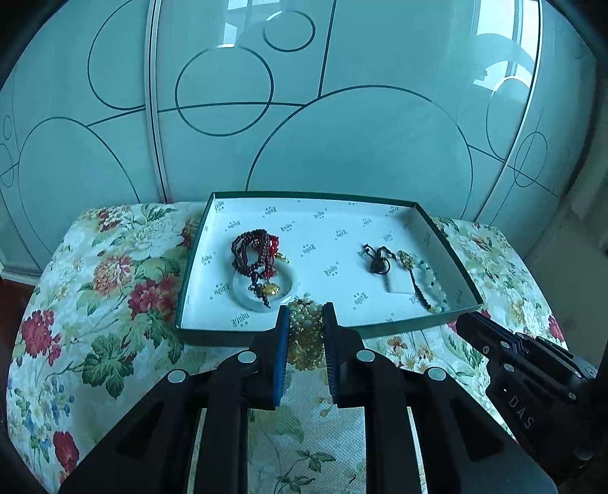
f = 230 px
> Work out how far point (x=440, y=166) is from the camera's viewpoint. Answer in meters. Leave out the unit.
0.379
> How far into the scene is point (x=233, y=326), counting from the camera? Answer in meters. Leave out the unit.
0.206
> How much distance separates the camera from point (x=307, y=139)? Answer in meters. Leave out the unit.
0.333
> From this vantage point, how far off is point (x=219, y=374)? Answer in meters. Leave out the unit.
0.065
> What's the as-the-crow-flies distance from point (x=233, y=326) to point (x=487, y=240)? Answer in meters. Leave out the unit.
0.505
